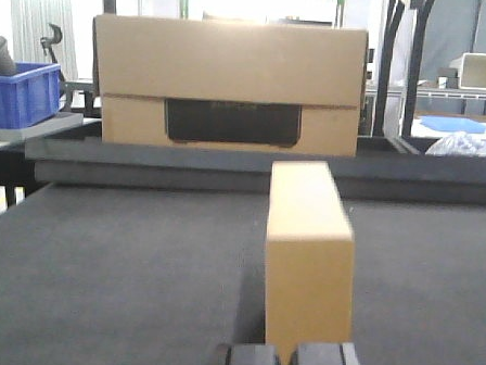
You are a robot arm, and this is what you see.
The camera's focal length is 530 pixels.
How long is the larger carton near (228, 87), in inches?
19
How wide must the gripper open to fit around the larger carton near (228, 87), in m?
0.22
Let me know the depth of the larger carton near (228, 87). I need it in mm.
962
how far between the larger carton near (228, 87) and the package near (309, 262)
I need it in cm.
70
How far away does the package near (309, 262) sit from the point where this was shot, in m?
0.33
